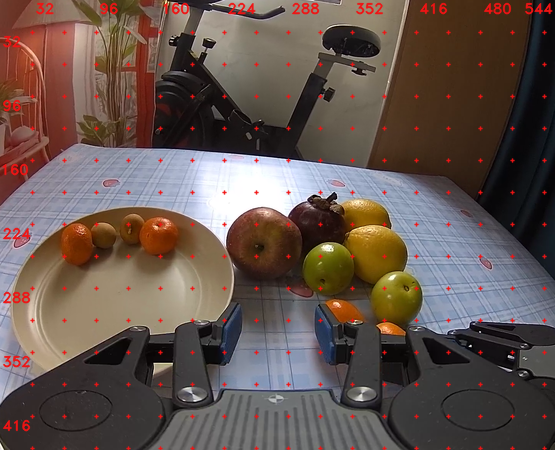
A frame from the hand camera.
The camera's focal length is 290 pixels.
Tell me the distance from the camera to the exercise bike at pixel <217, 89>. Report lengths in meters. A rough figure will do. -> 1.05
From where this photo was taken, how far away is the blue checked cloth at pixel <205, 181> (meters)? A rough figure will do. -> 0.40
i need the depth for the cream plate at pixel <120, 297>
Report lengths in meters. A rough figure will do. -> 0.21
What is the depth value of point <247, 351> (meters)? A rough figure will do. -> 0.20
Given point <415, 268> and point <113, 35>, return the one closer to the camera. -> point <415, 268>
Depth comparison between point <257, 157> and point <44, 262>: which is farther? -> point <257, 157>
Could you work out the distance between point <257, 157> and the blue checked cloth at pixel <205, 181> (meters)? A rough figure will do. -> 0.14
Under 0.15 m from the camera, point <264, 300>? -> nope
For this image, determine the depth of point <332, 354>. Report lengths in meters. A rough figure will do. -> 0.10
